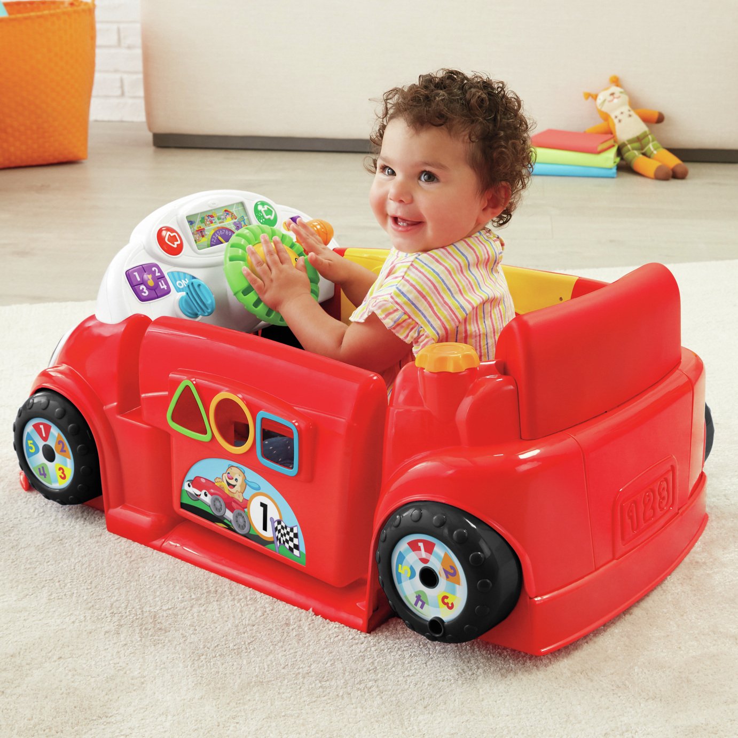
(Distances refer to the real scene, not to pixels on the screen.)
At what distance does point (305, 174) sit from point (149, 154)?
46cm

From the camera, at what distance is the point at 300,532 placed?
812 millimetres

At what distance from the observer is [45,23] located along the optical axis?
7.22 feet

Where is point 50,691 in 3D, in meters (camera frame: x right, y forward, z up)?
(-0.25, 0.73, -0.25)

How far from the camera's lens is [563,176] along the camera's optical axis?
2.33 m

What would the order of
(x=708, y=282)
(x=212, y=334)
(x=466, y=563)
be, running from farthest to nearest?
(x=708, y=282) → (x=212, y=334) → (x=466, y=563)

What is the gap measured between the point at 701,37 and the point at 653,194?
1.54 feet

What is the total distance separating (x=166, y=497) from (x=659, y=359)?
48 centimetres

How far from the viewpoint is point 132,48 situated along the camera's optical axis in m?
2.74

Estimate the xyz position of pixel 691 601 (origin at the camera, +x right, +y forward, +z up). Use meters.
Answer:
(0.29, 0.84, -0.21)

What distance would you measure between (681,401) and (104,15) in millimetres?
2378

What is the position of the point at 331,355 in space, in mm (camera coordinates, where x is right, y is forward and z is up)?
(-35, 865, 12)

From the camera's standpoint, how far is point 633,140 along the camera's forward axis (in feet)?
7.73

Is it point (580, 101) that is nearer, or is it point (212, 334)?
point (212, 334)

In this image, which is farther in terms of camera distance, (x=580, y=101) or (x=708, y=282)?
(x=580, y=101)

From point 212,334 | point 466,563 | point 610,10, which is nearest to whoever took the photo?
point 466,563

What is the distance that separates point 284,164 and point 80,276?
0.89m

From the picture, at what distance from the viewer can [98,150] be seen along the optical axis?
8.23 feet

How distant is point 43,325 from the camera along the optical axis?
1.42m

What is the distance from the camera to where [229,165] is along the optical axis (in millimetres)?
2371

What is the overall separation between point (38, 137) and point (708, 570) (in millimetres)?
1953

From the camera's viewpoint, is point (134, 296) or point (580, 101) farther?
point (580, 101)

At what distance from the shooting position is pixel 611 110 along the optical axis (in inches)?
91.8
